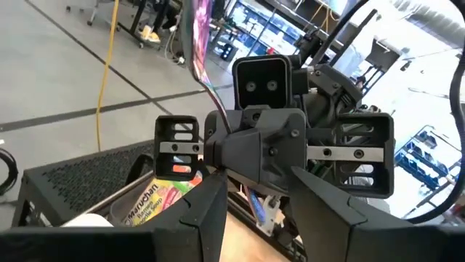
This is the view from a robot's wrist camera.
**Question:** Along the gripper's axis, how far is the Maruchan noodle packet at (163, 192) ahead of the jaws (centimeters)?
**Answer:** Something like 27.4 centimeters.

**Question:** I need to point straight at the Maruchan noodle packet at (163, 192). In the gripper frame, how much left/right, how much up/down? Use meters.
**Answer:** You'd move 0.142 meters left and 0.196 meters down.

